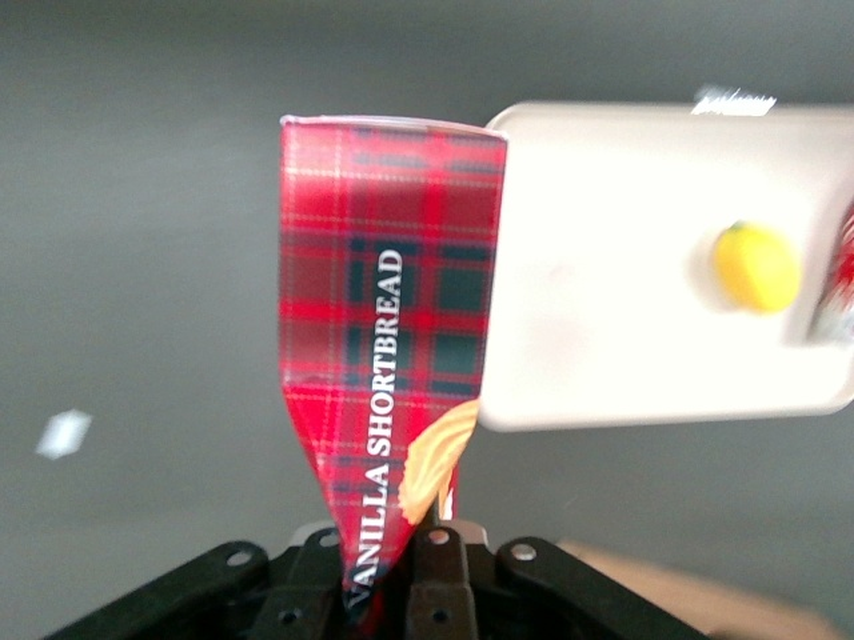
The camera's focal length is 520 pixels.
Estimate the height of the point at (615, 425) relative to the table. It's 0 mm up.
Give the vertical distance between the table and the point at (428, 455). It's 327 mm up.
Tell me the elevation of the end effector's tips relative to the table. I'd estimate 276 mm.
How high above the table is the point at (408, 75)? It's 0 mm up.
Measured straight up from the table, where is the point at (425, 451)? It's 327 mm up.
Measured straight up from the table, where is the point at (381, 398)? It's 325 mm up.
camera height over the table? The camera is at 421 mm.
